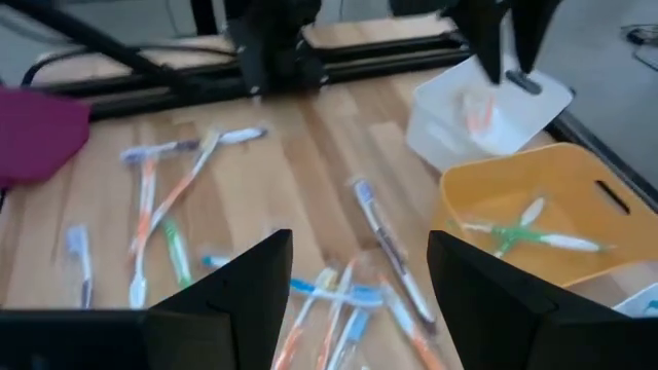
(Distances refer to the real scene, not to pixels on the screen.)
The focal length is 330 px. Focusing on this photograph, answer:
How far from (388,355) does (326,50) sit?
462 mm

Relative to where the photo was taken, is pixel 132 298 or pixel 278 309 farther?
pixel 132 298

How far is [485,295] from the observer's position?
73 millimetres

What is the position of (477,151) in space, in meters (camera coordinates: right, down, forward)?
(0.169, -0.040, 0.379)

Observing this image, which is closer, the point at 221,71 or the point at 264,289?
the point at 264,289

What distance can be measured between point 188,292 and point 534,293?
0.222 feet

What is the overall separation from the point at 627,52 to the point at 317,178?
10.164ft

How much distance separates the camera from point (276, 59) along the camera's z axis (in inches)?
18.80

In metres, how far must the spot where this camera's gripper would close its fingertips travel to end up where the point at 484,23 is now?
0.240

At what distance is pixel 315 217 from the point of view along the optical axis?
392mm

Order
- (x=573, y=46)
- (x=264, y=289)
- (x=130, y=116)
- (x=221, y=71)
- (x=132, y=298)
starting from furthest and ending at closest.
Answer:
(x=573, y=46) → (x=221, y=71) → (x=130, y=116) → (x=132, y=298) → (x=264, y=289)

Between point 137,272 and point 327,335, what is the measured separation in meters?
0.191

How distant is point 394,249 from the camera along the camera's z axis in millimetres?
371

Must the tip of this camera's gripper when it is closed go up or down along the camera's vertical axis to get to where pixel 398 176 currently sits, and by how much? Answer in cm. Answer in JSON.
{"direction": "up", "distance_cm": 3.2}

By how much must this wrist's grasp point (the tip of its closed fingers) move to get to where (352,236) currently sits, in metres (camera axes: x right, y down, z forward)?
(0.016, 0.039, 0.271)

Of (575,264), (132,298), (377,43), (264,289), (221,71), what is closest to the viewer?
(264,289)

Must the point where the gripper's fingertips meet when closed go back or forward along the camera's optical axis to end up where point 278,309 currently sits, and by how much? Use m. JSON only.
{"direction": "back", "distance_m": 0.021}

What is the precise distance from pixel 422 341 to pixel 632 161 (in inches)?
82.68

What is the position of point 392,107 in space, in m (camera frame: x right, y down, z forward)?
(0.099, -0.124, 0.522)

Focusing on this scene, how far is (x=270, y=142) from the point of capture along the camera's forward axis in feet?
1.499

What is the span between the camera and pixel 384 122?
0.500 m

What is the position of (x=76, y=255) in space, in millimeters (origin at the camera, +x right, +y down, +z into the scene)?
(-259, 70, 339)

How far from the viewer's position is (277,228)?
37.8 cm

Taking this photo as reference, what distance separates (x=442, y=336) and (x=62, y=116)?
19.38 inches

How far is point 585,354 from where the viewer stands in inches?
1.91

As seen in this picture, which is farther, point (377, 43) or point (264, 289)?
point (377, 43)

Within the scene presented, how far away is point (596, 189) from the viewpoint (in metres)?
0.376
